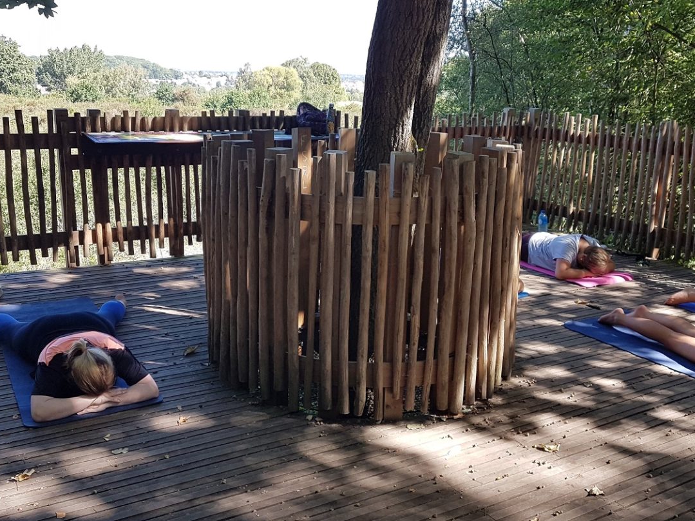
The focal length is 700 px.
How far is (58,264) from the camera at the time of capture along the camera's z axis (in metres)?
20.1

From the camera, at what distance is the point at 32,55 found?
73742 millimetres

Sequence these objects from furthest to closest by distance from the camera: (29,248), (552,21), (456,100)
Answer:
(456,100) > (552,21) > (29,248)

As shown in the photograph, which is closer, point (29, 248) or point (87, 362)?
point (87, 362)

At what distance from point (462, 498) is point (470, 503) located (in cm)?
6

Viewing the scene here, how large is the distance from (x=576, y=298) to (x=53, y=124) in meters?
5.88

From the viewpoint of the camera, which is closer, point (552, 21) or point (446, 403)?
point (446, 403)

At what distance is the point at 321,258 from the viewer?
4.18m

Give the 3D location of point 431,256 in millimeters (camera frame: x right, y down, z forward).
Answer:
(518, -24, 4258)

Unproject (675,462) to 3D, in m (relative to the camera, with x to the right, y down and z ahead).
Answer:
(1.89, 1.17, 3.97)

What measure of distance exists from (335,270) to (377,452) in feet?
3.58

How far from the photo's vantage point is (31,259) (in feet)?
25.6

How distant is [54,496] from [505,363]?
3.06m

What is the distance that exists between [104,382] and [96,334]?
44cm

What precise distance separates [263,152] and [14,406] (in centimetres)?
231

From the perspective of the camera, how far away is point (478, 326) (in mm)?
4526

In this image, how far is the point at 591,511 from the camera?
347cm

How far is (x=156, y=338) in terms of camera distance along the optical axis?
5820 millimetres

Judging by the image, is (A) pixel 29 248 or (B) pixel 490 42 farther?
(B) pixel 490 42

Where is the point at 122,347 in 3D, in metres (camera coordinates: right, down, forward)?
(-1.49, 0.57, 4.64)

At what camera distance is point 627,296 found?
23.8 ft

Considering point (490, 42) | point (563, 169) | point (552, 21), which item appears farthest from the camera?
point (490, 42)

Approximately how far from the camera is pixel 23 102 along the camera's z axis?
1751 inches
